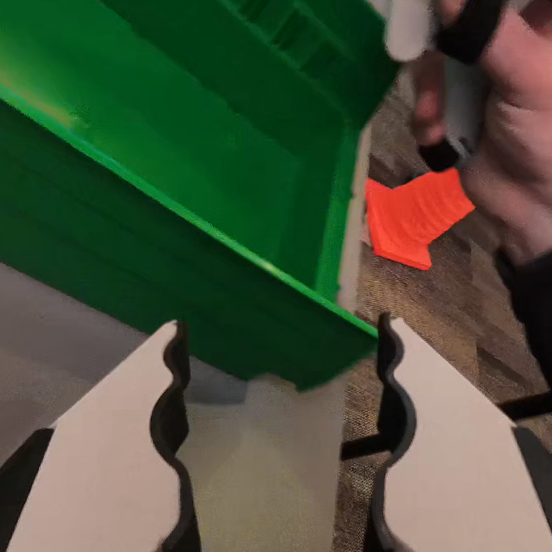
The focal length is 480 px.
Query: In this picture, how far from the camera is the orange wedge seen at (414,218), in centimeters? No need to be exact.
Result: Somewhere near 169 centimeters.
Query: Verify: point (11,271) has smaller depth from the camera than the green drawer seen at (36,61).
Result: yes
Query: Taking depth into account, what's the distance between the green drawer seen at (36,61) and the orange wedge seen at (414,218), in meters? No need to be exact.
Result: Around 1.54 meters, point to point.
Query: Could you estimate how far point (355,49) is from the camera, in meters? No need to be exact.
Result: Approximately 0.32 meters.
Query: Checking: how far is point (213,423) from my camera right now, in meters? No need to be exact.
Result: 0.24 meters from the camera.
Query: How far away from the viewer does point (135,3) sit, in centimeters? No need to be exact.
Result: The camera is 32 centimeters from point (135,3).
